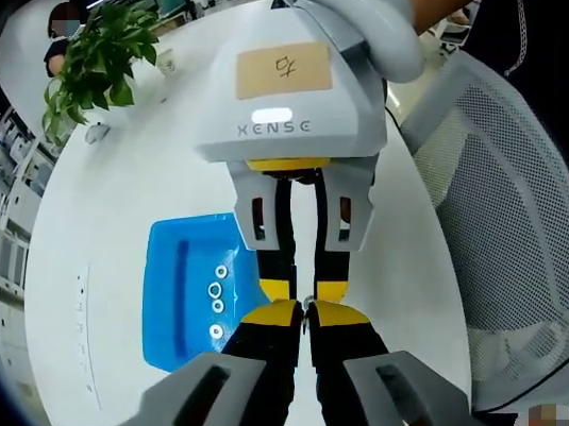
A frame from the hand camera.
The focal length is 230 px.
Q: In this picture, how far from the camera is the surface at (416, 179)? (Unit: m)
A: approximately 0.256 m
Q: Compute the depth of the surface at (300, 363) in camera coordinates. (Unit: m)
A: approximately 0.194 m
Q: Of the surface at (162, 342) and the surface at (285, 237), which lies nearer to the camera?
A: the surface at (285, 237)
